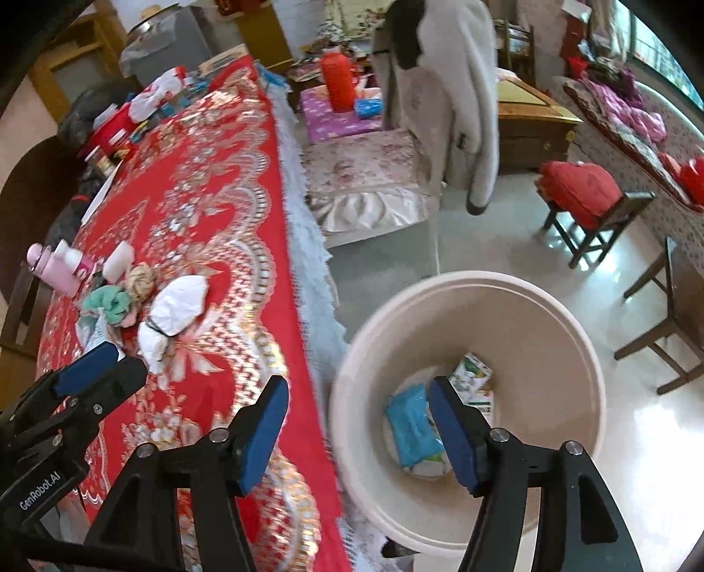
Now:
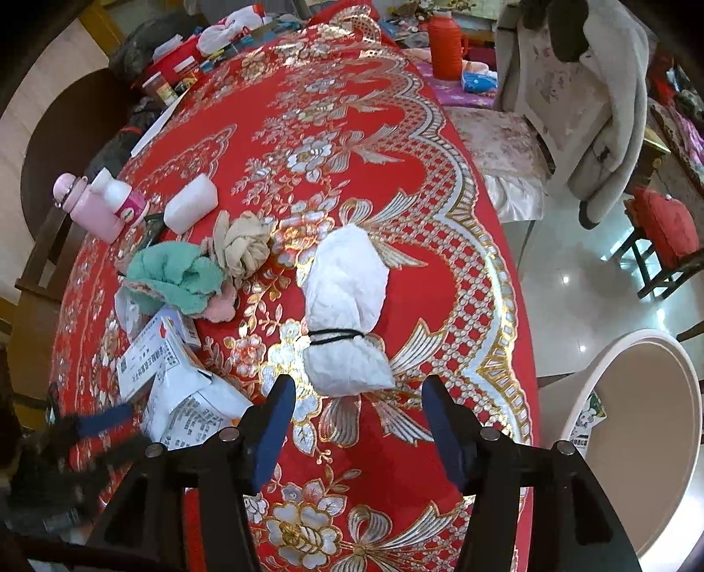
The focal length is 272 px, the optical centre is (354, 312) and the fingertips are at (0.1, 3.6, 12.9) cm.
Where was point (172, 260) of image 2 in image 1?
[105, 296]
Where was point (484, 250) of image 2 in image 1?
[253, 253]
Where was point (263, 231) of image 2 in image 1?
[144, 272]
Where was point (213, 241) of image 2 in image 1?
[126, 282]
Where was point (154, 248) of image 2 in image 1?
[96, 291]
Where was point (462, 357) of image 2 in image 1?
[230, 318]
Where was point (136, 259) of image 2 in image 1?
[86, 299]
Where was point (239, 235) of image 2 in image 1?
[132, 275]
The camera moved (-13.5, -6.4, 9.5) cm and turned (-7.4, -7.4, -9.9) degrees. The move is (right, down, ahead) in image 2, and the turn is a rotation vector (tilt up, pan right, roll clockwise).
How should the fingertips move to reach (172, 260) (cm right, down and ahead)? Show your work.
Same point in image 1: (105, 296)
Lens distortion: too large to triangulate
Depth by eye ≈ 17.2 cm
Right of the camera ≈ -13.9 cm
Down from the camera ≈ -4.0 cm
Offset = (right, down, depth) − fingertips = (-13.9, -4.0, 17.2) − (0.1, 3.6, 12.9) = (-14.0, -7.6, 4.3) cm
Between the fingers? no
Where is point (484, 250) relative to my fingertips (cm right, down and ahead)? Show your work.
Same point in image 1: (253, 253)
Lens distortion: too large to triangulate
Depth by eye ≈ 15.5 cm
Right of the camera ≈ 8.3 cm
Down from the camera ≈ -3.9 cm
Offset = (right, down, depth) − fingertips = (8.3, -3.9, 15.5) − (0.1, 3.6, 12.9) = (8.2, -7.5, 2.6) cm
Between the fingers? no
